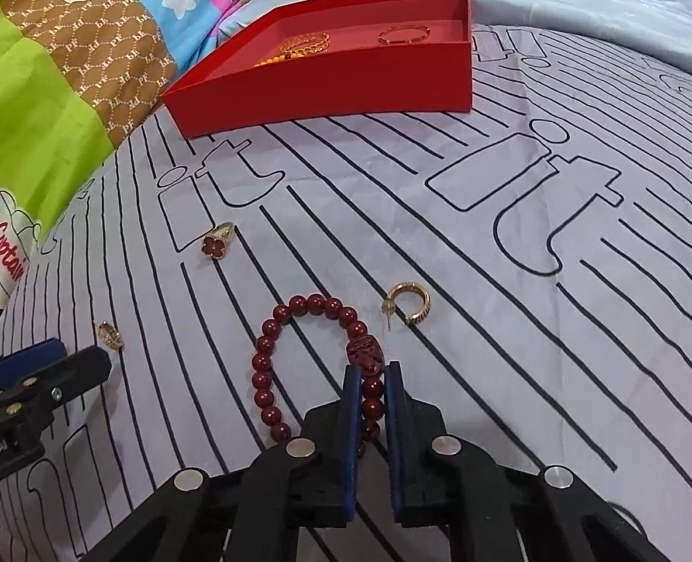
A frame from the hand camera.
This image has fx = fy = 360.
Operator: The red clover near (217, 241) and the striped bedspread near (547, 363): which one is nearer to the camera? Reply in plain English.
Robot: From the camera's viewpoint, the closer of the red clover near (217, 241) and the striped bedspread near (547, 363) is the striped bedspread.
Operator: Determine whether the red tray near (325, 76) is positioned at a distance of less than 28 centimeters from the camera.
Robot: Yes.
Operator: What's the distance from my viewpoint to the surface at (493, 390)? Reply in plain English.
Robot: The distance between the lens and the surface at (493, 390) is 11.4 centimeters.
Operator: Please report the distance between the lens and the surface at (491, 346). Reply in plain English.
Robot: Looking through the camera, the surface at (491, 346) is about 12.4 centimeters away.
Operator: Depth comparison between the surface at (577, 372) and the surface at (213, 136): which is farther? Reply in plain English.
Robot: Out of the surface at (577, 372) and the surface at (213, 136), the one further from the camera is the surface at (213, 136).
